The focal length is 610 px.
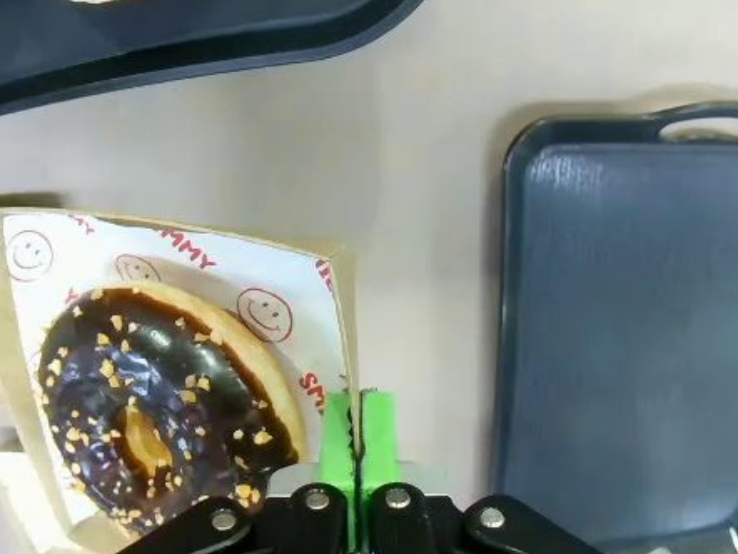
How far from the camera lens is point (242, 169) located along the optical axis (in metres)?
0.348

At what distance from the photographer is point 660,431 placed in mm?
416

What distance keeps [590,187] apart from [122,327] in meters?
0.297

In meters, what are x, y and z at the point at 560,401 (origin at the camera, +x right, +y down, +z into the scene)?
(0.133, 0.087, 0.403)

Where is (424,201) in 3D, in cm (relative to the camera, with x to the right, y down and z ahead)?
(3.3, -4.5, 35.6)

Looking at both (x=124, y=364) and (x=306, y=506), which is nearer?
(x=306, y=506)

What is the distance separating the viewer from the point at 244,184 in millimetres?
351

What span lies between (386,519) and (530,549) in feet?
0.078

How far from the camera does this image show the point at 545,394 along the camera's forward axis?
0.401 meters

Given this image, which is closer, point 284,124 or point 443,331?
point 284,124

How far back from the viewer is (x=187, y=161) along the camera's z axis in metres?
0.345

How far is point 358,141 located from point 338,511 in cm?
27.2

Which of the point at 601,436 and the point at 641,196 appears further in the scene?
the point at 601,436

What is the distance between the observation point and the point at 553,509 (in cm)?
44.4

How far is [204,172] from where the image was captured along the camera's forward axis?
1.143ft

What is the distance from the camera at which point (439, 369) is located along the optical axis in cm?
40.0

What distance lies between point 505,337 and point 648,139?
0.151 metres
